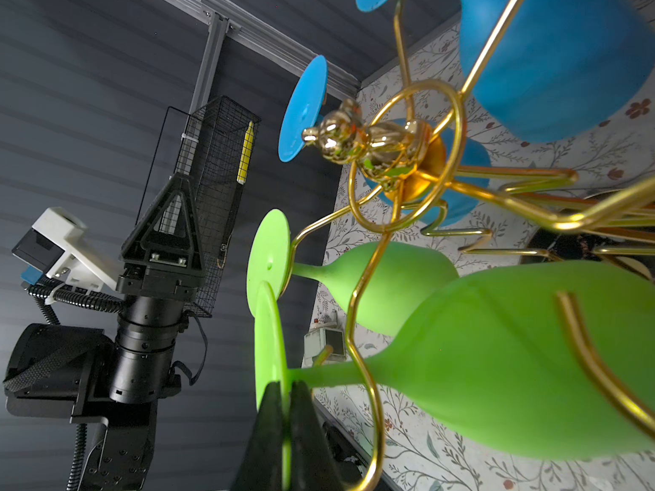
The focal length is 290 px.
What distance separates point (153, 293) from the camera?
0.23 m

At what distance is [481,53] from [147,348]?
0.31m

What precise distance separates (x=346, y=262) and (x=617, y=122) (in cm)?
31.5

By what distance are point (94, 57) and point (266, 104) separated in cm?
36.1

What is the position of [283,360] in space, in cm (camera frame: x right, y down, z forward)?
(-1.5, 3.5, 9.3)

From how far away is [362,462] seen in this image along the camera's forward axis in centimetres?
48.5

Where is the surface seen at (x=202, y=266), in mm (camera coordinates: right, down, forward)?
(-107, 17, 230)

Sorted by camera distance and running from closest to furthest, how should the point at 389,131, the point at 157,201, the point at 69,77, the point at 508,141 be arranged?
the point at 389,131 → the point at 157,201 → the point at 508,141 → the point at 69,77

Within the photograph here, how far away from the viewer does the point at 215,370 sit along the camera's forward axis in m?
0.65

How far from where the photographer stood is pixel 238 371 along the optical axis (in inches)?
26.75

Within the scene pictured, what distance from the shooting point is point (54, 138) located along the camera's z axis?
461 mm

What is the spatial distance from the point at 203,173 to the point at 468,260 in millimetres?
520

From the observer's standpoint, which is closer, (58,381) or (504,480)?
(58,381)

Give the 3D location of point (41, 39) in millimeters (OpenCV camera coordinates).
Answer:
(-525, -356, 442)

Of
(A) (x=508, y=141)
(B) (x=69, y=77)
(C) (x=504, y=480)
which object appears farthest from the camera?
(B) (x=69, y=77)

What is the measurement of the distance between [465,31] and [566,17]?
0.155 feet

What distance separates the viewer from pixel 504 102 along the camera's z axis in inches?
8.23

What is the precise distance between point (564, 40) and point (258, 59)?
66.2cm

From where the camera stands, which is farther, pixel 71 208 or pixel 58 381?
pixel 71 208

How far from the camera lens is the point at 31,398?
219 millimetres

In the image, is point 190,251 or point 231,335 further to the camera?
point 231,335

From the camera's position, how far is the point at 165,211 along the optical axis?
0.759 feet

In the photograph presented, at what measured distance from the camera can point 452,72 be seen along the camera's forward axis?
51.3 cm
